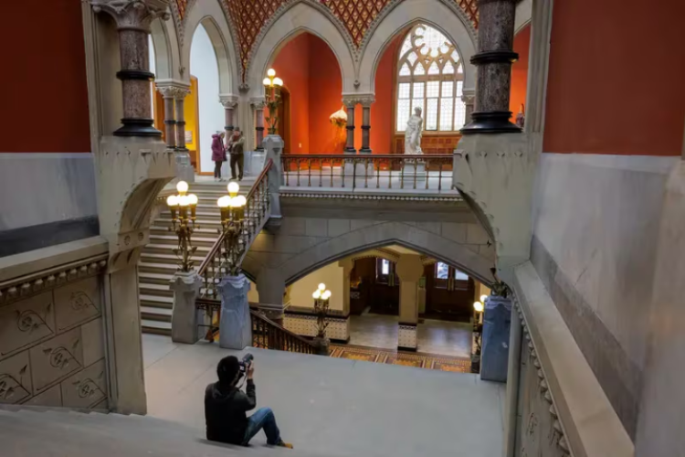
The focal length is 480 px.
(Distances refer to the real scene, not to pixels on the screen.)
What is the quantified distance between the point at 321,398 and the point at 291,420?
578 millimetres

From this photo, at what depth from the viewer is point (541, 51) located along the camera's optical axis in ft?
8.84

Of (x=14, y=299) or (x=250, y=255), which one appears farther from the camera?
(x=250, y=255)

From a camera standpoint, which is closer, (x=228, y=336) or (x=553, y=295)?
(x=553, y=295)

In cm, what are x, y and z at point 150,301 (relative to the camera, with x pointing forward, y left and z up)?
(885, 351, -133)

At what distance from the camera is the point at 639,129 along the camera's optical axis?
1.19 meters

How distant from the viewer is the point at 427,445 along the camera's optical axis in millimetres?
4695

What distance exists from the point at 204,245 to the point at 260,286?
1979 mm

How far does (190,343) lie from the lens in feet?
24.0

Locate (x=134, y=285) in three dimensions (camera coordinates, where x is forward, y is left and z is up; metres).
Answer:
(4.40, 1.89, -0.52)

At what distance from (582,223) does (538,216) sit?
3.03 feet

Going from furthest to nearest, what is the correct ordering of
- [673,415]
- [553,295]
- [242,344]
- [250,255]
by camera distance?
[250,255]
[242,344]
[553,295]
[673,415]

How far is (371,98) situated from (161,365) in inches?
369

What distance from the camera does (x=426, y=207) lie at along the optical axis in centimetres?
1039

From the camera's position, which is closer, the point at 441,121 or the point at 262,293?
the point at 262,293

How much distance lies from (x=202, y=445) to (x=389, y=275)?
1674 centimetres

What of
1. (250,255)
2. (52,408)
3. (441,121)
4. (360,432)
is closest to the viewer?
(52,408)

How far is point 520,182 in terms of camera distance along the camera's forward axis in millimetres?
2740

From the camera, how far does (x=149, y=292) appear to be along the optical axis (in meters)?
9.15

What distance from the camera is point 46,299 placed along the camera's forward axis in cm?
346

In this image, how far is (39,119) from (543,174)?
328cm

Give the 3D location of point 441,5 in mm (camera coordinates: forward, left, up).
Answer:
(12516, -2561, 5747)

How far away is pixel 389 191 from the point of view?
10.4 meters
